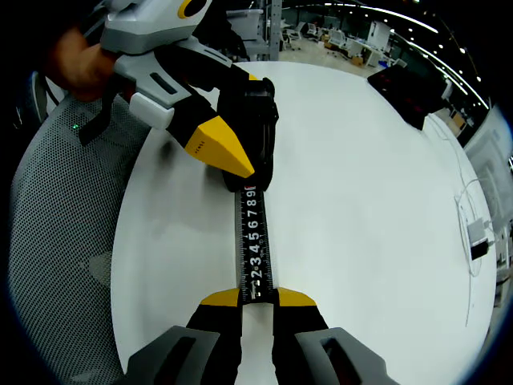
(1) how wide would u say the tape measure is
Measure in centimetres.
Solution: 2.2
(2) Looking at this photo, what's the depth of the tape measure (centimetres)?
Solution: 12.2
